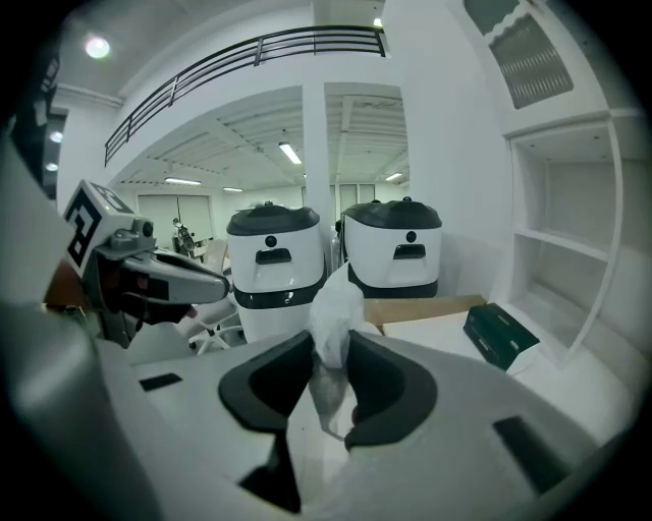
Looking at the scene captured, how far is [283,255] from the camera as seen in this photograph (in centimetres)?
72.4

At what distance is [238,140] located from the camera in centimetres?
227.5

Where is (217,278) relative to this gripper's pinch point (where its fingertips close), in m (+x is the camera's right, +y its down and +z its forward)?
(-0.106, -0.029, 0.030)

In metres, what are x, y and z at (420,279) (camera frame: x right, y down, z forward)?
(0.476, 0.128, 0.711)

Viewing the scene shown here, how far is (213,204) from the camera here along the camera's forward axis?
532.6cm

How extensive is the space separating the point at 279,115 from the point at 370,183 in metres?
4.225

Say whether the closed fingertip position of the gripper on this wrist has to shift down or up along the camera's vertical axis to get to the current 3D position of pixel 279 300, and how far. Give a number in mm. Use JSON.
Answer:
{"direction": "down", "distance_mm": 189}

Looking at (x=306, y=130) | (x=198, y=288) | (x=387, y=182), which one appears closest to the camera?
(x=198, y=288)

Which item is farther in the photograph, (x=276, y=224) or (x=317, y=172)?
(x=317, y=172)

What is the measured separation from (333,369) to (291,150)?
345.1 cm

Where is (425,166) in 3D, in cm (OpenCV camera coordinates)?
(77.3, -69.9, 99.1)

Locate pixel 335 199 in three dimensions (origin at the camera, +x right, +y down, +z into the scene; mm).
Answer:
(295, -1996, 5386)

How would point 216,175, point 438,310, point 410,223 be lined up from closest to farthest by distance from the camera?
point 438,310 → point 410,223 → point 216,175

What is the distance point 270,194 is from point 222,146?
3.026 metres

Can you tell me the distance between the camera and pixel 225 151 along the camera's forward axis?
8.677 feet

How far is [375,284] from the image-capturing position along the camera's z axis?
72.4 cm

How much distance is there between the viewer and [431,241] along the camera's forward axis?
0.670 metres

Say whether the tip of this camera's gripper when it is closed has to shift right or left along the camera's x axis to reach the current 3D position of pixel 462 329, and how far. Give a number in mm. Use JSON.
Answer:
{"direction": "right", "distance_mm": 349}

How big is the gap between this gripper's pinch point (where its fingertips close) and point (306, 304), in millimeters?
734

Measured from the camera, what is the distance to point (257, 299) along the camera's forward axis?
745 millimetres

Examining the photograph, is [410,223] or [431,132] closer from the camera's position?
[410,223]

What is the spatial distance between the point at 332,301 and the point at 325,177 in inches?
55.53

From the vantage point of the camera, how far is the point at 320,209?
53.83 inches

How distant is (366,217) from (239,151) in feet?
11.710

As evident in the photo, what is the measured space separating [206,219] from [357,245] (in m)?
7.457

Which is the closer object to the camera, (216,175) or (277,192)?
(216,175)

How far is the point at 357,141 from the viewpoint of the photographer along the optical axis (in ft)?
9.815
